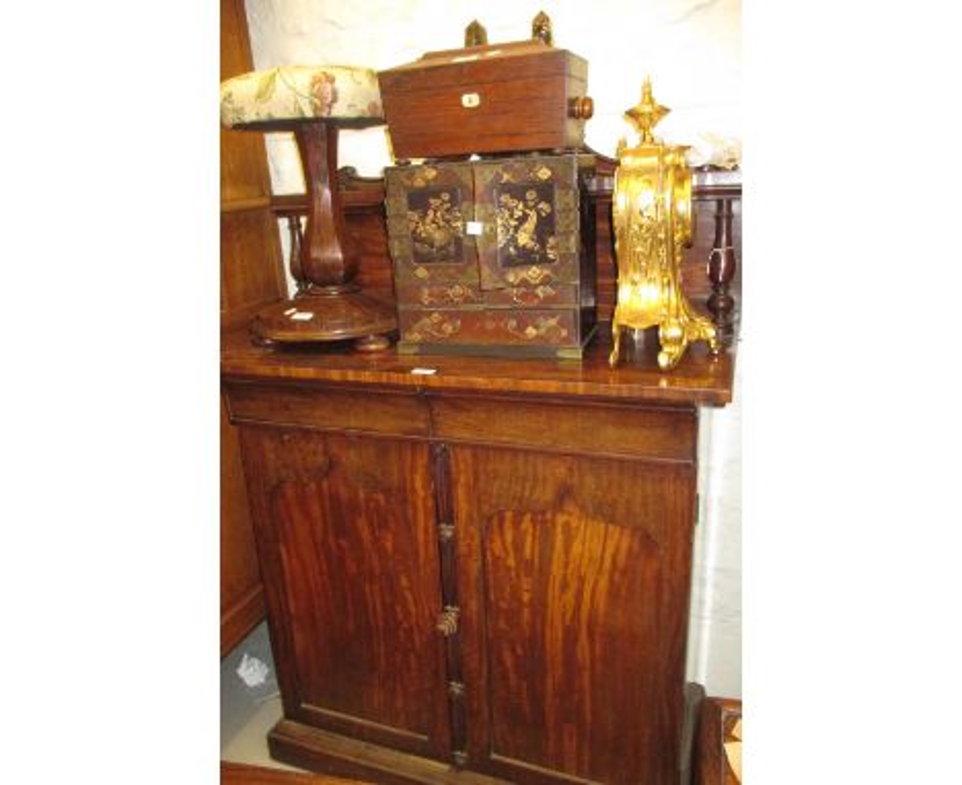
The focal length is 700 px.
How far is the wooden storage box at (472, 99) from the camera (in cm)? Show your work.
Opposite edges: (383, 106), (587, 92)
Real size ~ 35.0 cm
Size in pixels = sqrt((587 - 383)**2 + (106 - 92)**2) = 204 px
Distance = focal length * real size / size in pixels = 700 * 35.0 / 204 = 120.1 cm
